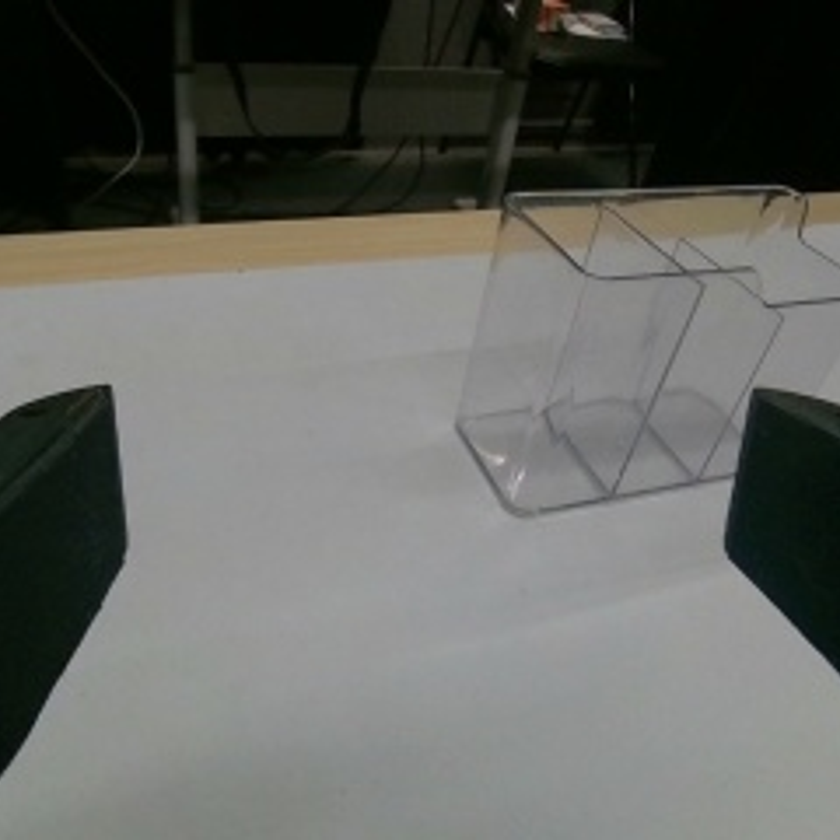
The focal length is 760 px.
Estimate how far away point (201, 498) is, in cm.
27.5
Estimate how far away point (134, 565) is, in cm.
24.9
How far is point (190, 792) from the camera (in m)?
0.195
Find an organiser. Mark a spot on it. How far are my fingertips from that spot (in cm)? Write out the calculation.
Where the fingertips would meet: pixel (446, 433), depth ≈ 11.2 cm
Organiser: pixel (663, 306), depth ≈ 24.1 cm
Forward = object depth − fingertip depth = 24.1 − 11.2 = 12.9 cm
Right of the fingertips ≈ 8.1 cm
Down from the fingertips ≈ -3.8 cm
Straight-line distance = √(forward² + right² + down²) = √(12.9² + 8.1² + (-3.8)²) = 15.7 cm
